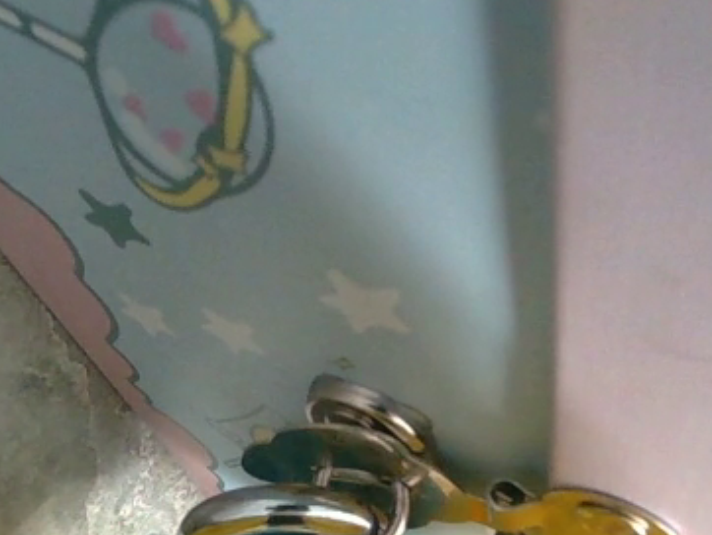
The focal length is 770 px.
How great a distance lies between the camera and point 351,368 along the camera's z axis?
7.0cm

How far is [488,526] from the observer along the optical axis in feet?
0.26

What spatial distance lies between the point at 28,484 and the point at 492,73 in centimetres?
7.7

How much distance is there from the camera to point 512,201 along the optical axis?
48 mm

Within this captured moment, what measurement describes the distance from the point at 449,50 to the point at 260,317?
34 mm

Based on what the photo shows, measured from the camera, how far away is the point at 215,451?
10.3 cm

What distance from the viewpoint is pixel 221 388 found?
8.5cm

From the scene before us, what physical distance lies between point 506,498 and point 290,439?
24mm

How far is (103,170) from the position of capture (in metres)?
0.06

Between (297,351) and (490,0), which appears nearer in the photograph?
(490,0)

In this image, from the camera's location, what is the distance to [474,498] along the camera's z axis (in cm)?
7.7

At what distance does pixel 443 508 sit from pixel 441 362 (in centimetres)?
2.5

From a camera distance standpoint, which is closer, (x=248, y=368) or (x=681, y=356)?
(x=681, y=356)

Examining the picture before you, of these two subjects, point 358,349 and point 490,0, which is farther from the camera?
point 358,349

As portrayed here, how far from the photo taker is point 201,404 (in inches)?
3.60

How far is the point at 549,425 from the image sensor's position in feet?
0.21

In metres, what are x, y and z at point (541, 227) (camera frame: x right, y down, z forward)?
(0.011, -0.002, 0.048)

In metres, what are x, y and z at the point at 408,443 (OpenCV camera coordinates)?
(0.005, 0.017, 0.074)

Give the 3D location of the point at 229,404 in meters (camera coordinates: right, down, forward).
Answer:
(-0.015, 0.016, 0.087)
